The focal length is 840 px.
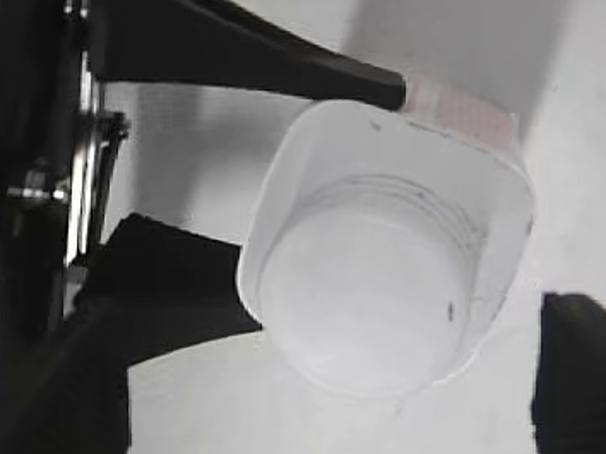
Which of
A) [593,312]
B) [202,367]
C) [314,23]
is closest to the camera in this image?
[593,312]

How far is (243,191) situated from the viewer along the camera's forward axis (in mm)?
288

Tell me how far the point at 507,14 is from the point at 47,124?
0.14 meters

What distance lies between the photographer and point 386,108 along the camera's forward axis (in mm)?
189

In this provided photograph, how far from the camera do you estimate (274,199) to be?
18.0cm

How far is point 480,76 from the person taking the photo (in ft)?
0.84

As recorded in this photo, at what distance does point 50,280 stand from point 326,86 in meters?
0.09

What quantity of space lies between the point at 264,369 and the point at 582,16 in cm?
16.3

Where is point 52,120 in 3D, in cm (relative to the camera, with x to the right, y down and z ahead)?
(-5.5, -2.3, 18.5)

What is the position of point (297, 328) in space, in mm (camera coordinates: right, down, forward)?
(-1, 19, 159)

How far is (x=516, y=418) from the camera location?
291mm

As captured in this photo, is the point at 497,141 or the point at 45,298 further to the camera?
the point at 45,298

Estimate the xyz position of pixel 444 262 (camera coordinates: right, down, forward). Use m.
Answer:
(0.025, 0.006, 0.148)

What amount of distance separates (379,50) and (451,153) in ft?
0.33

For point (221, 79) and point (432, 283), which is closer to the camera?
point (432, 283)

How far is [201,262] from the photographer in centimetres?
21.6

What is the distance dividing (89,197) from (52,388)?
127 millimetres

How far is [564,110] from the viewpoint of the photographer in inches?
10.01

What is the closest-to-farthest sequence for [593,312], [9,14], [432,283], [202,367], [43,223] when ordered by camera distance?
[593,312] < [432,283] < [9,14] < [43,223] < [202,367]

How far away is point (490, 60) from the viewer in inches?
10.05

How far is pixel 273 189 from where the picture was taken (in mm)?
180

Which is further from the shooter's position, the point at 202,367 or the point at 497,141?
the point at 202,367
